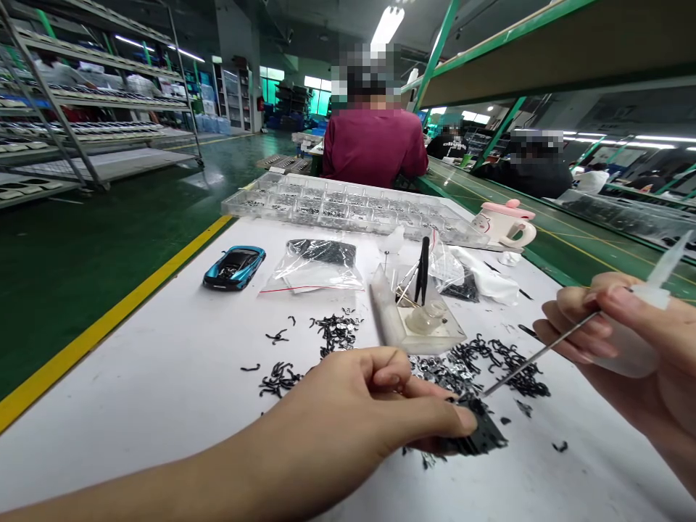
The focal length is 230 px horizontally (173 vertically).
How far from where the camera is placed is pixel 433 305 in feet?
0.69

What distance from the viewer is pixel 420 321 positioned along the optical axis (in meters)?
0.22

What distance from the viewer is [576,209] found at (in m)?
1.13

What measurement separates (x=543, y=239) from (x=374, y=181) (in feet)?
2.44

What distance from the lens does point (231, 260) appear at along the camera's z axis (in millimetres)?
276

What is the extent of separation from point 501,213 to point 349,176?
0.77m

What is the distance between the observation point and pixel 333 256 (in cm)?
33.8

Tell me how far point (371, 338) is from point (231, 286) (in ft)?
0.54

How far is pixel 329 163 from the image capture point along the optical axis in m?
1.09

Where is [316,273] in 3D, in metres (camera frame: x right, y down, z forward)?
(-0.042, 0.022, 0.303)

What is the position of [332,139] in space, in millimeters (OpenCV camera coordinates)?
(-74, -719, 1029)

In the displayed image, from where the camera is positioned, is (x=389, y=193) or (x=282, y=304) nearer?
(x=282, y=304)

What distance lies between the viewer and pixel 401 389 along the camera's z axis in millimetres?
145

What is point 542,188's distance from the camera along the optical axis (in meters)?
1.49

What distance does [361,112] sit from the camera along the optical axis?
40.02 inches

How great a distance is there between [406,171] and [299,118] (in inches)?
355.06

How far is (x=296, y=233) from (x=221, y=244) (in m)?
0.13

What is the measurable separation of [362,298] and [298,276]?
0.295ft

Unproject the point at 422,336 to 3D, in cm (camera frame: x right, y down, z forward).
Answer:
(6.9, 9.4, 21.6)
